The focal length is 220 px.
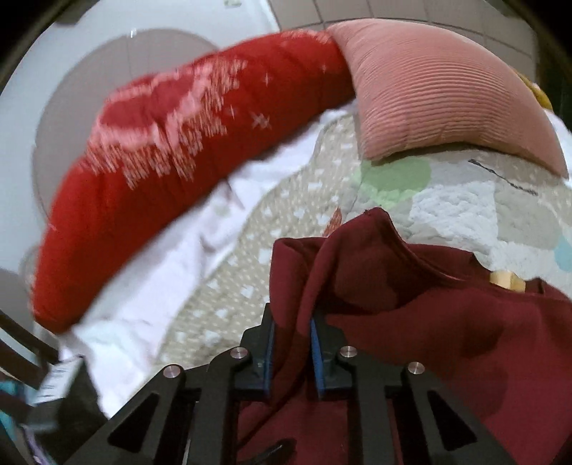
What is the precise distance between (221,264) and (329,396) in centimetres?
18.3

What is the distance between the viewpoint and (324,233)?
21.2 centimetres

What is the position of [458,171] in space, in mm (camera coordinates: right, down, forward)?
(195, -94, 181)

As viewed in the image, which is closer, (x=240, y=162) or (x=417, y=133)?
(x=417, y=133)

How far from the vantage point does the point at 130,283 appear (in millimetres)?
273

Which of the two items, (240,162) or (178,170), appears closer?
(178,170)

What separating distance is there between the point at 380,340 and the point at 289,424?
0.085 meters

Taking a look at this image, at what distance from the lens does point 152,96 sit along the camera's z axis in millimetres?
255

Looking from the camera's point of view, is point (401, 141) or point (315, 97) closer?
point (401, 141)

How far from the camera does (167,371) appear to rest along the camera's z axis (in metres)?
0.064

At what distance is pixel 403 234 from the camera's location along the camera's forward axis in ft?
0.605

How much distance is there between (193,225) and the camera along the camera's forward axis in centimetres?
28.3

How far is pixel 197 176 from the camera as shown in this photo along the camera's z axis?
0.267 meters

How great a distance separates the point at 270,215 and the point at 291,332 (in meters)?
0.155

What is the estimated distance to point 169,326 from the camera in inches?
7.84

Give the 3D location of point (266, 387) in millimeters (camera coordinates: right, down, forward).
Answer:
(-7, 46, 65)

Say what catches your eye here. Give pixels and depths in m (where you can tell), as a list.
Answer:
- long red bolster (186, 171): 0.255 m
- tan label (506, 279)
- pink ribbed cushion (440, 100): 0.146 m

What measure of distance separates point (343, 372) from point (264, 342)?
3.4 cm
